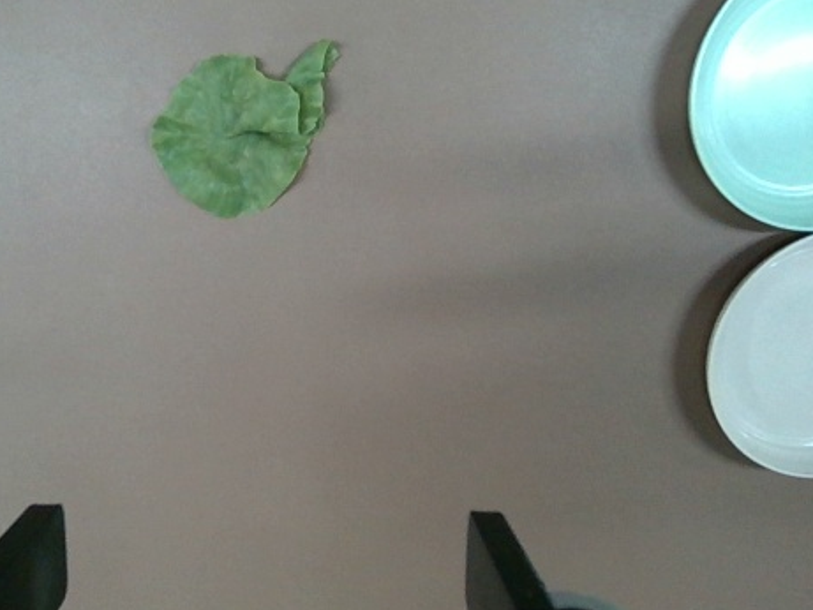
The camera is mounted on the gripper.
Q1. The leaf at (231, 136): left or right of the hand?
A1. left

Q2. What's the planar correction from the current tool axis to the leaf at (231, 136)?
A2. 4.6 centimeters to the left, 14.0 centimeters up

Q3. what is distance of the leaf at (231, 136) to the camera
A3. approximately 48.7 centimeters

